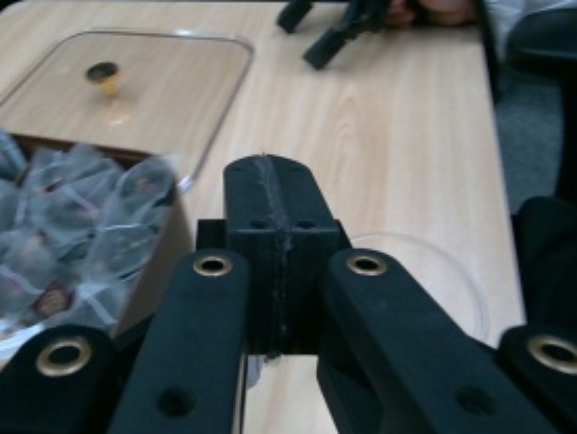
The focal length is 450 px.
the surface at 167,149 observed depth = 15.2 in
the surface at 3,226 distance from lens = 10.2 in
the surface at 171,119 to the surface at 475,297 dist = 11.3 in
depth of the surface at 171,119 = 16.1 in
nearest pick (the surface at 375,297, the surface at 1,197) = the surface at 375,297
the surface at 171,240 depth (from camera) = 10.5 in
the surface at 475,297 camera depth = 11.6 in
